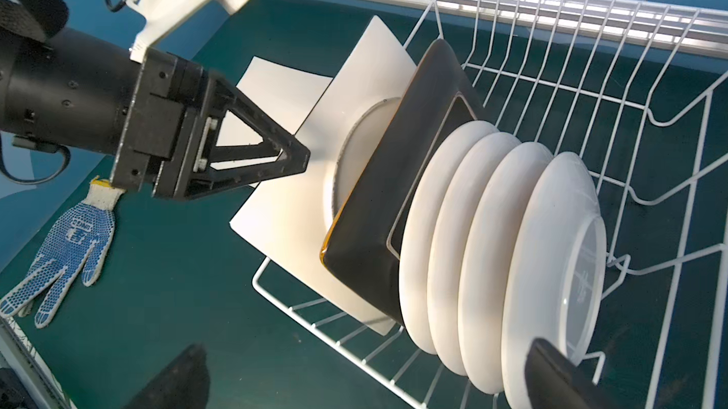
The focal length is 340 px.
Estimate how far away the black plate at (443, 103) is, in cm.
26.1
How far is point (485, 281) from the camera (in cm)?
22.5
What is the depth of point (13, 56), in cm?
15.8
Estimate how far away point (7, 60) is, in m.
0.157
